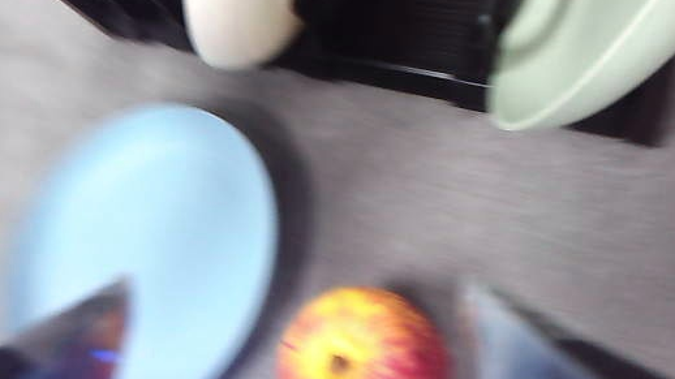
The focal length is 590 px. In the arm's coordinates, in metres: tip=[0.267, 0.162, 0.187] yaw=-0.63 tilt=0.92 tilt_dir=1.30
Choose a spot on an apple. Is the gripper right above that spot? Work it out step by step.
Apple: pixel (362, 371)
Spot straight below the gripper: (425, 374)
Error right in the image ≈ -0.024 m
Error up in the image ≈ 0.000 m
Image right, in the arm's axes = (cos(yaw), sin(yaw)) = (cos(-0.63), sin(-0.63)) = (0.808, -0.589)
Image up, in the arm's axes = (-sin(yaw), cos(yaw)) = (0.589, 0.808)
Move = error right · image right + error up · image up = -0.024 · (0.808, -0.589) + 0.000 · (0.589, 0.808) = (-0.019, 0.014) m
Goal = tip + move = (0.267, 0.162) + (-0.019, 0.014) = (0.248, 0.176) m
Distance to move = √((-0.019)² + 0.014²) = 0.024 m
Lined up (within 0.02 m)? 0.024 ≥ 0.02, so no
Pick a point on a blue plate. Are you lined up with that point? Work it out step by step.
Blue plate: pixel (140, 259)
Spot straight below the gripper: (425, 374)
Error right in the image ≈ -0.188 m
Error up in the image ≈ 0.086 m
Image right, in the arm's axes = (cos(yaw), sin(yaw)) = (cos(-0.63), sin(-0.63)) = (0.808, -0.589)
Image up, in the arm's axes = (-sin(yaw), cos(yaw)) = (0.589, 0.808)
Move = error right · image right + error up · image up = -0.188 · (0.808, -0.589) + 0.086 · (0.589, 0.808) = (-0.101, 0.180) m
Goal = tip + move = (0.267, 0.162) + (-0.101, 0.180) = (0.166, 0.342) m
Distance to move = √((-0.101)² + 0.180²) = 0.206 m
Lined up (within 0.02 m)? 0.206 ≥ 0.02, so no
